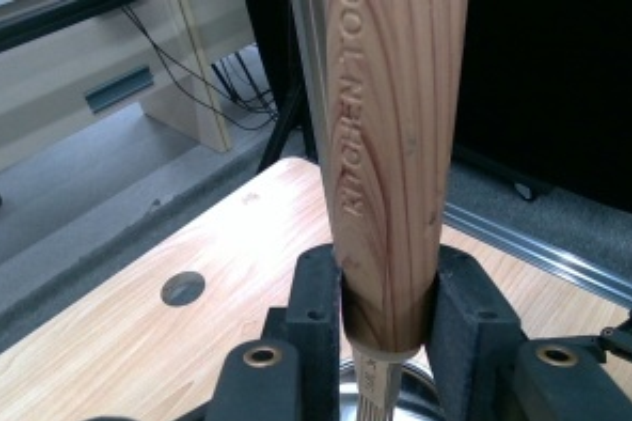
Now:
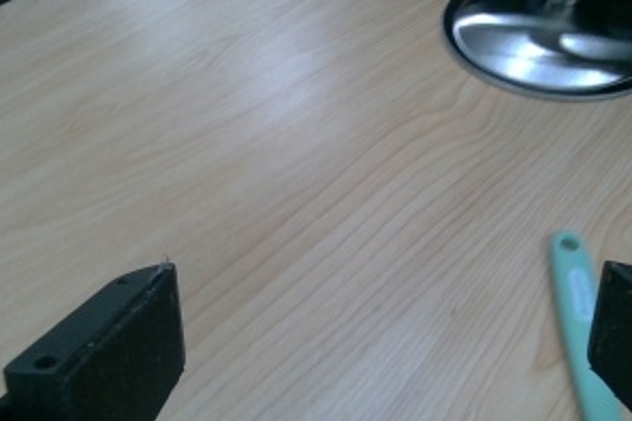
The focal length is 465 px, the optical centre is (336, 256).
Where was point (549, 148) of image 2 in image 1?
out of view
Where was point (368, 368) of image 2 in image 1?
out of view
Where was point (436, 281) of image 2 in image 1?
out of view
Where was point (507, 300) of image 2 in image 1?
out of view
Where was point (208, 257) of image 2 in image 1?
out of view
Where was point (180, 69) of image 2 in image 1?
out of view
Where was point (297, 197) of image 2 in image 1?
out of view
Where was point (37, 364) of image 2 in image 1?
on the gripper
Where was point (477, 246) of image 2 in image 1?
out of view
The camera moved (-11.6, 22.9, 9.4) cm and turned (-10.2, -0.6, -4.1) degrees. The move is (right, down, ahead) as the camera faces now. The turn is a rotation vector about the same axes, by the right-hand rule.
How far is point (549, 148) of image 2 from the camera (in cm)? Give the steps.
In image 1: out of view, so can't triangulate
Depth by eye ~ 24.7 cm
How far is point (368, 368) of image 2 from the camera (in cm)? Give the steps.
In image 1: out of view, so can't triangulate
Depth by eye ~ 18.9 cm
